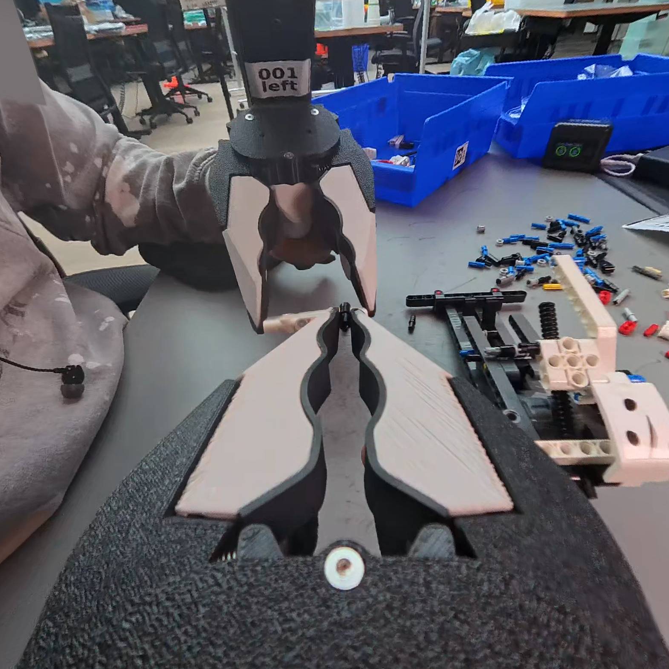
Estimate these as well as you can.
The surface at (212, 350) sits 11.5 inches from the camera.
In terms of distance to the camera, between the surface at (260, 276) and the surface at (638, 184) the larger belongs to the surface at (638, 184).
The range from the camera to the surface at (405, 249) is 15.2 inches.
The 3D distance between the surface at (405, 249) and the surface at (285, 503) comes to 14.0 inches.
